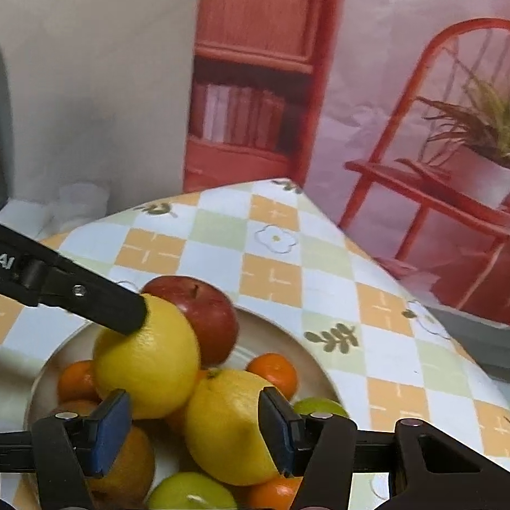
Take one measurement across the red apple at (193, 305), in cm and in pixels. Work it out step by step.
Actual span ~ 6.2 cm
Edge pixels: (170, 275), (230, 353)
Span in pixels = sqrt((230 - 170)**2 + (353 - 275)**2) = 98 px
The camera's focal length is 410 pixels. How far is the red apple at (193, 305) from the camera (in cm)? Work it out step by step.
Depth = focal length * actual span / span in pixels = 410 * 6.2 / 98 = 25.9 cm
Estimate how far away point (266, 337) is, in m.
0.288
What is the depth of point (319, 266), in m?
0.382
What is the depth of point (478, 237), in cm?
64.5
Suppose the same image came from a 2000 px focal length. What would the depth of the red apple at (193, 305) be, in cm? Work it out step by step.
Depth = focal length * actual span / span in pixels = 2000 * 6.2 / 98 = 126.5 cm
